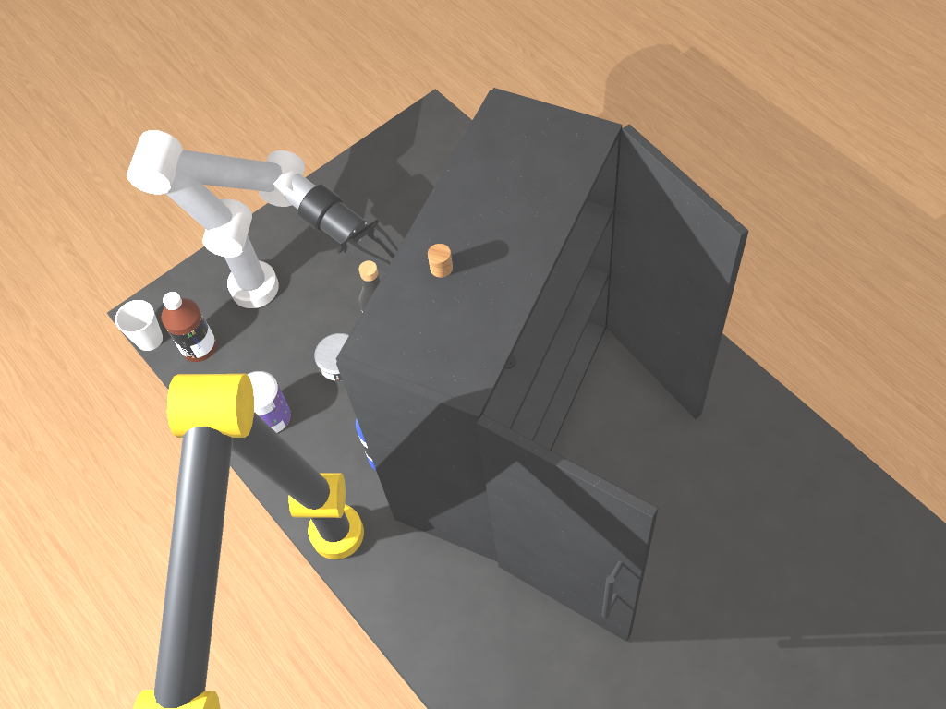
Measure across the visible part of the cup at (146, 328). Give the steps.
True size ≈ 9.4 cm
Edges: (123, 305), (160, 342)
Apparent size = √((160 − 123)² + (342 − 305)²) = 52 px
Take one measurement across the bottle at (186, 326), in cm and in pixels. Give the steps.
True size ≈ 6.5 cm
Edges: (171, 335), (203, 316)
Apparent size = √((203 − 171)² + (335 − 316)²) = 37 px
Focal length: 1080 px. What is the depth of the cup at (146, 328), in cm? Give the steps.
Depth = focal length × true size ÷ apparent size = 1080 × 9.4 ÷ 52 = 195.2 cm
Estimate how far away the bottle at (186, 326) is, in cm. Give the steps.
Depth = focal length × true size ÷ apparent size = 1080 × 6.5 ÷ 37 = 189.7 cm
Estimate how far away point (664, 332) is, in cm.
177.5
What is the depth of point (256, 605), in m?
2.56
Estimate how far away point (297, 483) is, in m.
1.47
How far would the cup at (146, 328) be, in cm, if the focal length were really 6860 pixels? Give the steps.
Depth = focal length × true size ÷ apparent size = 6860 × 9.4 ÷ 52 = 1240.1 cm
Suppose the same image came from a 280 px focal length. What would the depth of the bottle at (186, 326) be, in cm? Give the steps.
Depth = focal length × true size ÷ apparent size = 280 × 6.5 ÷ 37 = 49.2 cm
